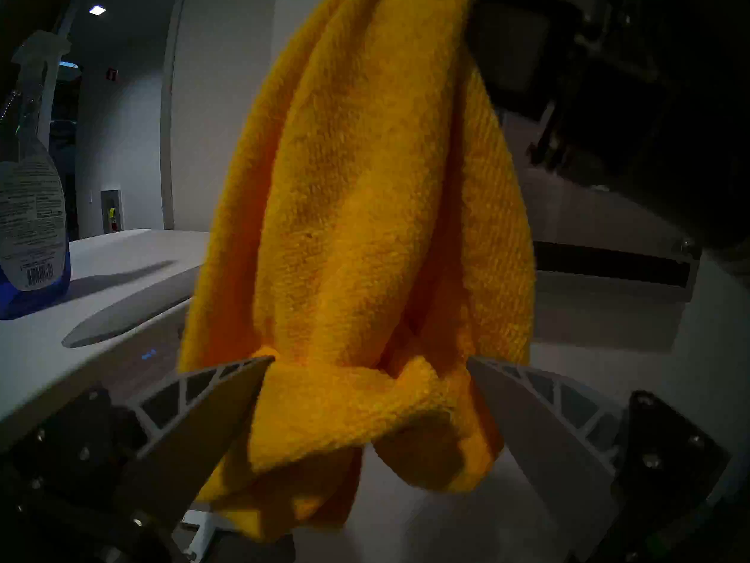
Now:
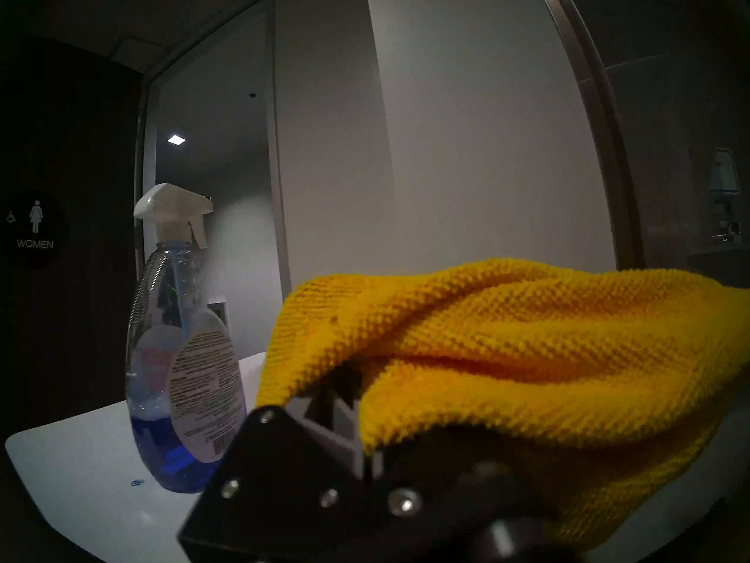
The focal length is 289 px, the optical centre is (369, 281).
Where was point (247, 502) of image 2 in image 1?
on the gripper
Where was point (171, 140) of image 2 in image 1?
[92, 10]
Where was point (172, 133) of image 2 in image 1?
[95, 3]
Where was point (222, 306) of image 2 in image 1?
[116, 193]
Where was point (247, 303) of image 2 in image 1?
[142, 193]
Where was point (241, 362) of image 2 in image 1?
[106, 236]
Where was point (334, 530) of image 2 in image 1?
on the gripper
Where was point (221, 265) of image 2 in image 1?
[117, 148]
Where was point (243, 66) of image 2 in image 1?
out of view
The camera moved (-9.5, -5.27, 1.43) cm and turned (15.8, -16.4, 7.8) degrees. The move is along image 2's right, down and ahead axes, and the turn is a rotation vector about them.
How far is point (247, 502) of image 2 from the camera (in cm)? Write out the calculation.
Same point in image 1: it moves with the camera, so can't triangulate
Depth ≈ 5.2 cm
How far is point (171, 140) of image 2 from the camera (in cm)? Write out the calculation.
Same point in image 1: (92, 10)
Lens distortion: too large to triangulate
Depth ≈ 240.3 cm
